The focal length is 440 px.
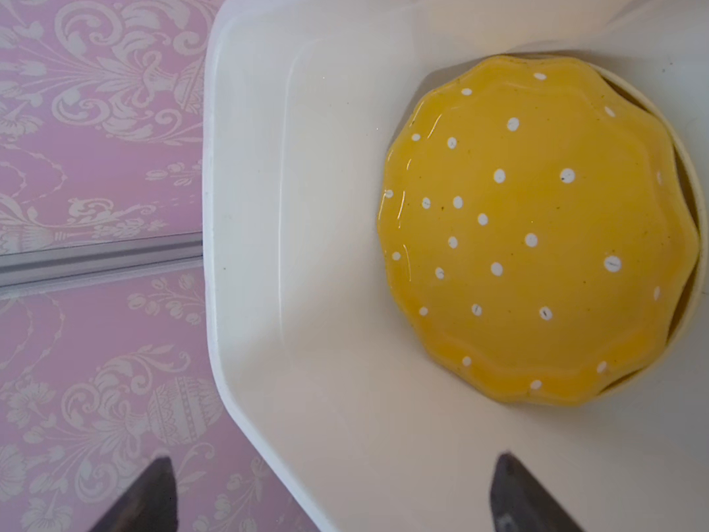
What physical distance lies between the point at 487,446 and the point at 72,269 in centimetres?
53.9

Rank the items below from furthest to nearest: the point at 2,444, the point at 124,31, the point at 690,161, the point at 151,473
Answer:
the point at 2,444
the point at 124,31
the point at 690,161
the point at 151,473

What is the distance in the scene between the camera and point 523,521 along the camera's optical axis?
0.09 metres

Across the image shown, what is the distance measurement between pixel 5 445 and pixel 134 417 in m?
0.13

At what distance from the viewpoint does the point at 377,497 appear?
0.22 metres

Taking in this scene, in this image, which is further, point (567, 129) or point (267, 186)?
point (267, 186)

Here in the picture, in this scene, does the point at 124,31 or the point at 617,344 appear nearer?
the point at 617,344

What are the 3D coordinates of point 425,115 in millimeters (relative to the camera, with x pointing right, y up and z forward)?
(48, 98, 303)

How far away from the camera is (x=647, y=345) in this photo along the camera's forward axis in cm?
22.7

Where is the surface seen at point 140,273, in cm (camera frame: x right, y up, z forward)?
(-30.7, -0.9, 61.9)

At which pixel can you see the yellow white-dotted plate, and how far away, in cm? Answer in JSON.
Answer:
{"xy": [536, 234], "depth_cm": 26.9}

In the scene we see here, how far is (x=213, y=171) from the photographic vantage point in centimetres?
26.5

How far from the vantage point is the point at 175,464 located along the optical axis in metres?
0.57

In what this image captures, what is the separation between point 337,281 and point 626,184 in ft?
0.64

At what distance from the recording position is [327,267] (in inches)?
13.16

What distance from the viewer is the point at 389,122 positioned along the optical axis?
1.064 feet

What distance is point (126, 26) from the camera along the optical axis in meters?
0.29

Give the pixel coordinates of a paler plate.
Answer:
[702, 200]

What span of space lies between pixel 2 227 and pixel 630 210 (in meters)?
0.57
